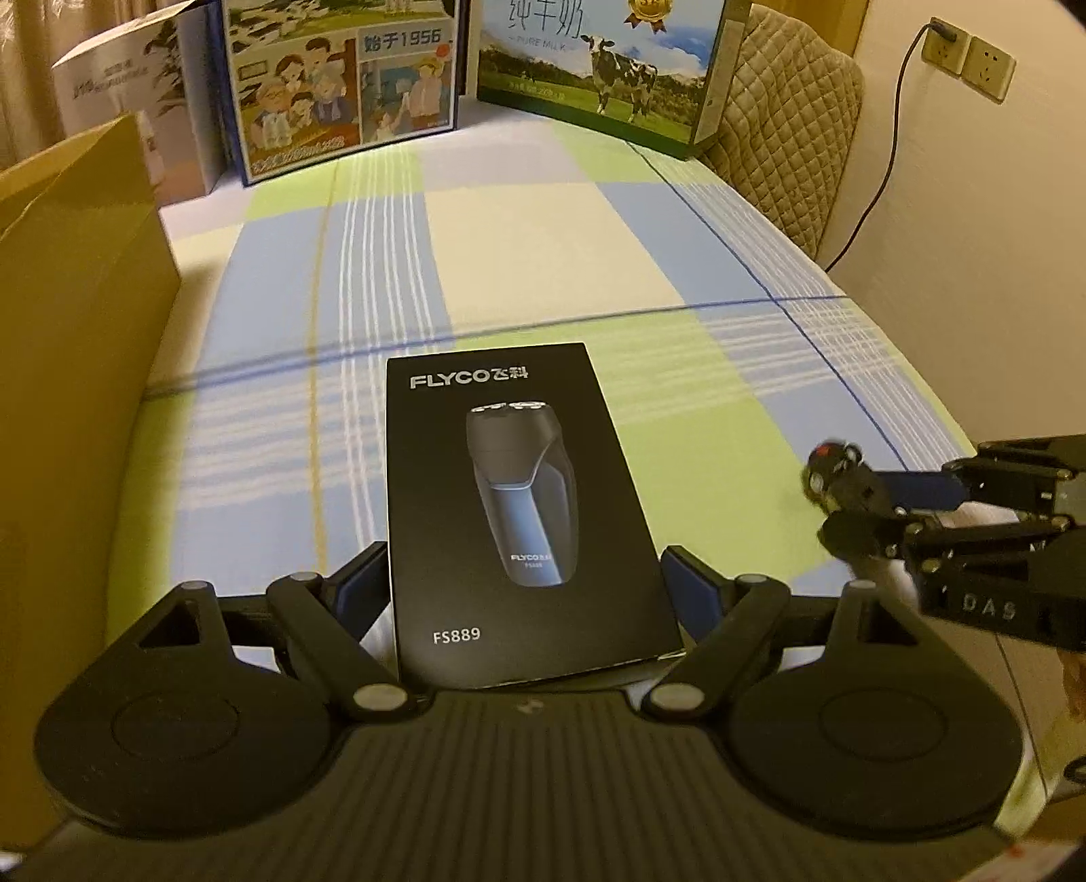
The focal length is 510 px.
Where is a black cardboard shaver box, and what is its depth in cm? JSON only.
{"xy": [526, 568], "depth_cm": 13.5}
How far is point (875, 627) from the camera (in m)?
0.073
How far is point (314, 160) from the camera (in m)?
0.384
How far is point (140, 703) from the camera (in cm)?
4.6
